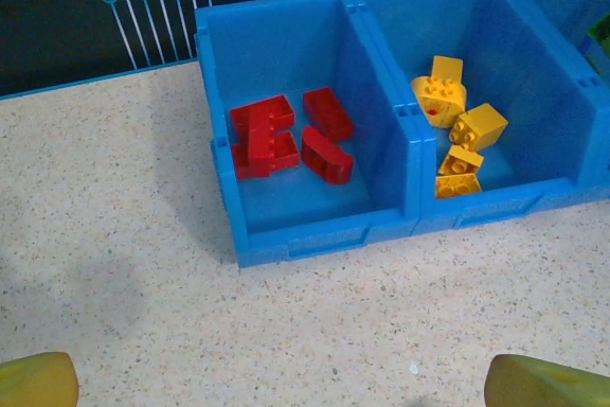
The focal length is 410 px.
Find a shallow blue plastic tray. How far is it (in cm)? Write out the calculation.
Position in the image: (360, 40)
Opposite edges: (214, 139), (601, 82)
Apparent span = √((601 − 214)² + (139 − 82)²) = 391 px
True span ≈ 31.4 cm
Distance from the camera = focal length × true span ÷ apparent span = 410 × 31.4 ÷ 391 = 32.9 cm
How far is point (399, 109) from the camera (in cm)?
32.6
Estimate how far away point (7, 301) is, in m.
0.370
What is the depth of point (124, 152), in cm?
45.3
